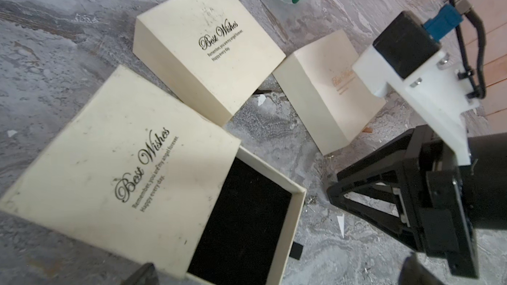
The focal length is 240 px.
tool tip to the small box near x=203, y=45 along axis	4 in
the small box near x=203, y=45 left/right of gripper	left
